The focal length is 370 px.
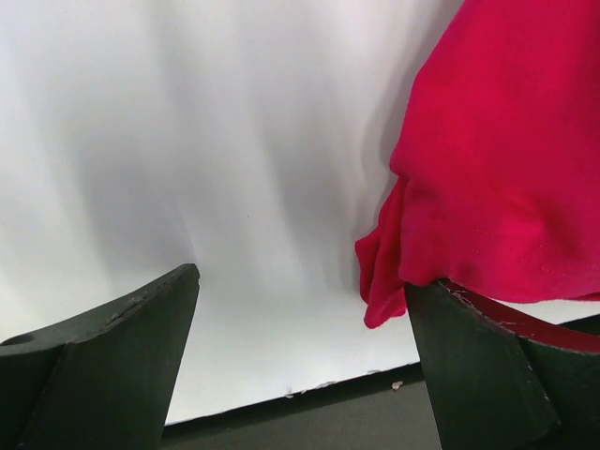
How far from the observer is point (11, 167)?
0.14 m

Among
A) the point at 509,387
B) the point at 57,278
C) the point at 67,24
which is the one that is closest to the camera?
the point at 509,387

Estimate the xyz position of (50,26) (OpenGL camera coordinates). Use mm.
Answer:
(-87, 69, -125)

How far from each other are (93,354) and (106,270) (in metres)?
0.08

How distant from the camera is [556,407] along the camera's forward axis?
61 mm

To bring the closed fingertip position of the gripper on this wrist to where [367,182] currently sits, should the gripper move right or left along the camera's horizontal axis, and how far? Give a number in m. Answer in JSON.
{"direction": "right", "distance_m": 0.028}

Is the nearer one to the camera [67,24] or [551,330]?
[551,330]

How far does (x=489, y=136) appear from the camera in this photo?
12.3cm

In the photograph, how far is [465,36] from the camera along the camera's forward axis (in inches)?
4.67

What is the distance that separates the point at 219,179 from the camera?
5.63 inches

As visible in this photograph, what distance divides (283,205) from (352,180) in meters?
0.03

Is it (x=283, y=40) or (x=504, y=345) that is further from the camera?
(x=283, y=40)

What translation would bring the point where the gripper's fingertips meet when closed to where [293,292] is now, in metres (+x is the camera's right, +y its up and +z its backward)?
(-0.002, -0.010, -0.010)

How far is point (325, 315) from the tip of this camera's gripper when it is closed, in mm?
28

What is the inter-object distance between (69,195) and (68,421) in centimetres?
9.8

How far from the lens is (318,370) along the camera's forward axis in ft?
0.56

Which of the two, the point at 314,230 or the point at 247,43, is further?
the point at 314,230

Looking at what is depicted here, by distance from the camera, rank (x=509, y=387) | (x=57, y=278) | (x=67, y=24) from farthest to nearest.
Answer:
(x=57, y=278) → (x=67, y=24) → (x=509, y=387)

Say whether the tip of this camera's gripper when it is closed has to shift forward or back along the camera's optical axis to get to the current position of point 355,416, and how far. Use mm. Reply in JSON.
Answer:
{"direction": "forward", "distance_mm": 28}

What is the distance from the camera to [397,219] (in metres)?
0.14

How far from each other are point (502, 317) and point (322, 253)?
79 millimetres

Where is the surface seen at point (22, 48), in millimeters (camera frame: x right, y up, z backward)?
(-97, 62, -126)

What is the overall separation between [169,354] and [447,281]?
93 millimetres

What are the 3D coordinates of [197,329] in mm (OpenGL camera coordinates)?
(-47, -45, -161)

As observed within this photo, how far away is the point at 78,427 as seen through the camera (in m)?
0.07

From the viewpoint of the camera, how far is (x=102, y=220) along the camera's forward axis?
0.474 feet
